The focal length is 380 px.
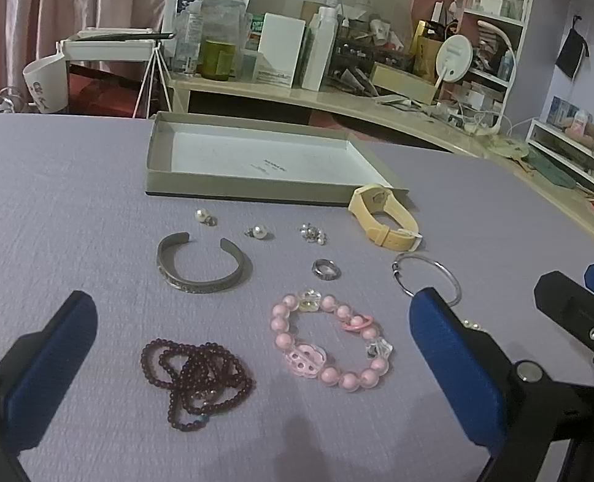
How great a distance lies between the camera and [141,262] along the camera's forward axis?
27.0 centimetres

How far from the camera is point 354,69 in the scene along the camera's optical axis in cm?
111.5

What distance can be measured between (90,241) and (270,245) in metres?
0.15

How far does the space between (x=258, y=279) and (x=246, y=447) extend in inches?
5.44

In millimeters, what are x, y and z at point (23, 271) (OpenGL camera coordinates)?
(-197, -29, -222)

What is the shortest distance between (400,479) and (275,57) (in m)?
0.94

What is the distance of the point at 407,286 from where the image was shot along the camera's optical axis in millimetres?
325

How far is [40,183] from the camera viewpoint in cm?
31.5

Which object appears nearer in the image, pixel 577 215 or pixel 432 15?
pixel 577 215

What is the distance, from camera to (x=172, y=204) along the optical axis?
0.34 metres

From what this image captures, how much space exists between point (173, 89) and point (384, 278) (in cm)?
66.7

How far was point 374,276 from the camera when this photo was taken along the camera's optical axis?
326 mm

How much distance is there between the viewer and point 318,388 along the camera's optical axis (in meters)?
0.22

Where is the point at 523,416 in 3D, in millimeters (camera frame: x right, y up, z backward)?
(47, -38, -62)

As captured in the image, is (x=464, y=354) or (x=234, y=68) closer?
(x=464, y=354)

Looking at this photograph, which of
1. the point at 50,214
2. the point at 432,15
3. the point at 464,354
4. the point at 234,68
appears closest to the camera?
the point at 464,354

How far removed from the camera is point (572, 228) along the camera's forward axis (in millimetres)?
561

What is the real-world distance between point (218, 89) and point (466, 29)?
2.958ft

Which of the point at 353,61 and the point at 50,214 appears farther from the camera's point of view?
the point at 353,61

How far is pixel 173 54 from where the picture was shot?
0.78 m

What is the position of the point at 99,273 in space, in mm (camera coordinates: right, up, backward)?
(-142, -27, -248)

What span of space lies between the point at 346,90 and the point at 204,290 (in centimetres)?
97.1

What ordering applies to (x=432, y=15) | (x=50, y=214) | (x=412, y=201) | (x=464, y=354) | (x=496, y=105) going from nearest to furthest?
(x=464, y=354)
(x=50, y=214)
(x=412, y=201)
(x=496, y=105)
(x=432, y=15)
